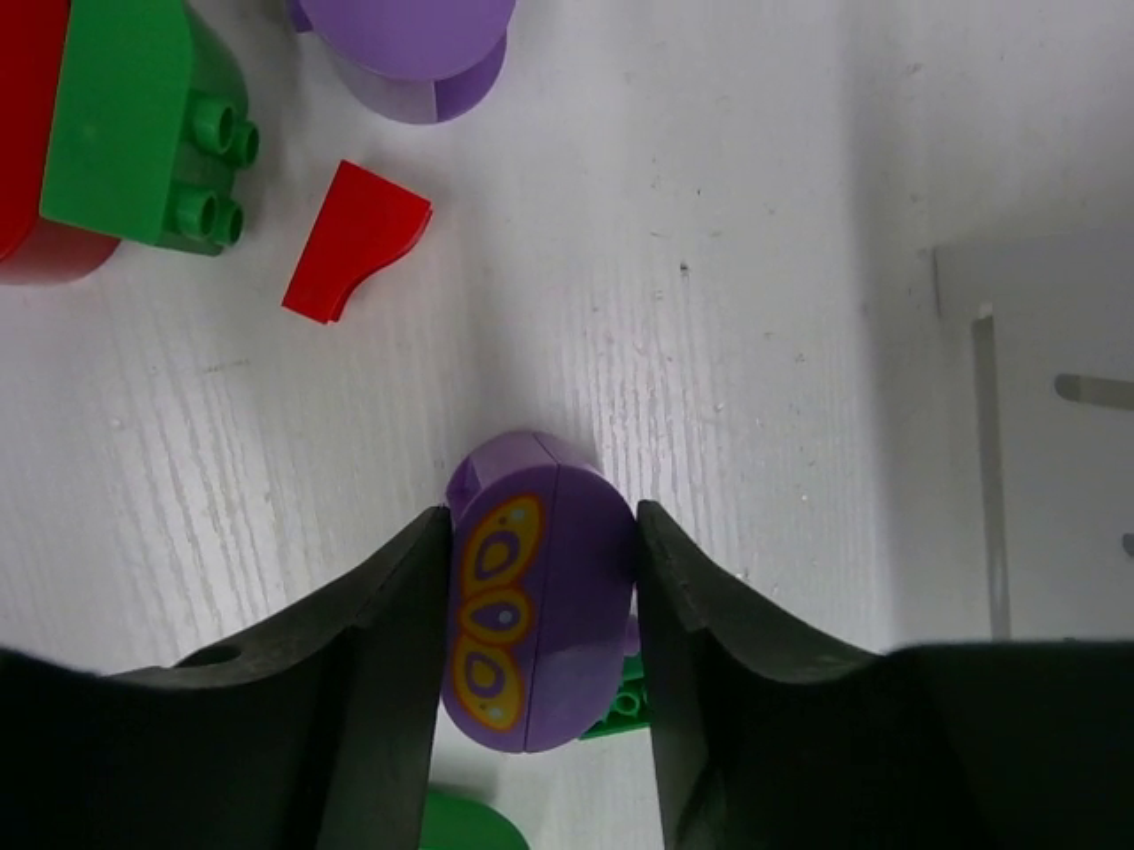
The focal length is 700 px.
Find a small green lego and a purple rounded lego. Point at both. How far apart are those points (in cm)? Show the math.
Small green lego: pixel (155, 137), depth ≈ 11.6 cm
Purple rounded lego: pixel (544, 535), depth ≈ 13.5 cm
Offset across the image ≈ 9.5 cm
Depth offset = 13.5 − 11.6 = 1.9 cm
Distance = √(offset across the image² + depth offset²) = √(9.5² + 1.9²) = 9.7 cm
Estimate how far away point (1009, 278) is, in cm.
15.5
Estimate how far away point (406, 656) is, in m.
0.095
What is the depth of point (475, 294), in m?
0.160
